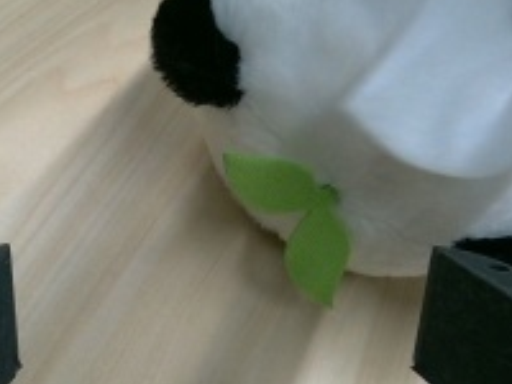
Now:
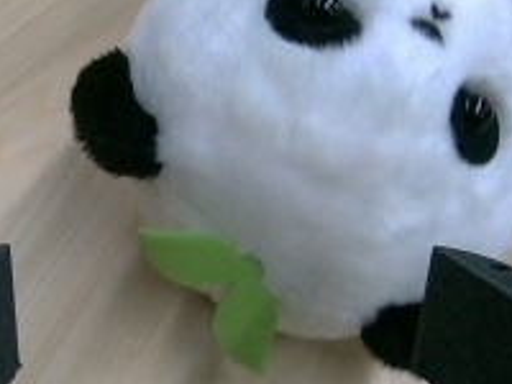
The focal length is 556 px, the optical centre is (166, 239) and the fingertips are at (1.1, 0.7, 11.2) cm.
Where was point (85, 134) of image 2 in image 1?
[165, 62]
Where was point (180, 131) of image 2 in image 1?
[264, 58]
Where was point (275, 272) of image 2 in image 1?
[351, 202]
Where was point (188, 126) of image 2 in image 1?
[272, 52]
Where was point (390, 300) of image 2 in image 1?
[467, 235]
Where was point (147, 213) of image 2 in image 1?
[217, 145]
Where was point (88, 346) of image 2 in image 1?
[147, 278]
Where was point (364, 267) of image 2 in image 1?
[444, 199]
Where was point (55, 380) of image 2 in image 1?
[109, 318]
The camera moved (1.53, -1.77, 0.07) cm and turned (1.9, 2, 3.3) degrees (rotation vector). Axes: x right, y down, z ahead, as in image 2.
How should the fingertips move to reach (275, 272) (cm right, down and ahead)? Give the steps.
Match in image 1: (351, 202)
Lens distortion: small
Without the rotation = (351, 202) rotated by (-1.9, -2, -3.3) degrees = (327, 211)
Shift in y = 211 - 272 = -61 px
Pixels from centre = 211 - 239 = -28 px
Depth = (focal length · move down - pixels from centre · move ahead) / shift = (556 · (-1.77) - (-28) · 0.07) / (-61) = (-984.12 - (-1.96)) / (-61) = -982.16 / (-61) = 16.1 cm
Right of the camera = (x - centre x) · depth / focal length = (275 - 166) · 16.1 / 556 = 3.2 cm
Down from the camera = (y - centre y) · depth / focal length = (272 - 239) · 16.1 / 556 = 1.0 cm
From the fingertips = (right, down, depth) - fingertips = (3.2, 1.0, 16.1) - (1.1, 0.7, 11.2) = (2.1, 0.3, 4.9) cm
Is that point where the fingertips would close? no
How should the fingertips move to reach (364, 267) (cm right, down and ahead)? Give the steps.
Match in image 1: (444, 199)
Lens distortion: small
Without the rotation = (444, 199) rotated by (-1.9, -2, -3.3) degrees = (417, 203)
Shift in y = 203 - 267 = -64 px
Pixels from centre = 203 - 239 = -36 px
Depth = (focal length · move down - pixels from centre · move ahead) / shift = (556 · (-1.77) - (-36) · 0.07) / (-64) = (-984.12 - (-2.52)) / (-64) = -981.6 / (-64) = 15.3 cm
Right of the camera = (x - centre x) · depth / focal length = (364 - 166) · 15.3 / 556 = 5.4 cm
Down from the camera = (y - centre y) · depth / focal length = (267 - 239) · 15.3 / 556 = 0.8 cm
From the fingertips = (right, down, depth) - fingertips = (5.4, 0.8, 15.3) - (1.1, 0.7, 11.2) = (4.3, 0.1, 4.1) cm
Is that point where the fingertips would close? no
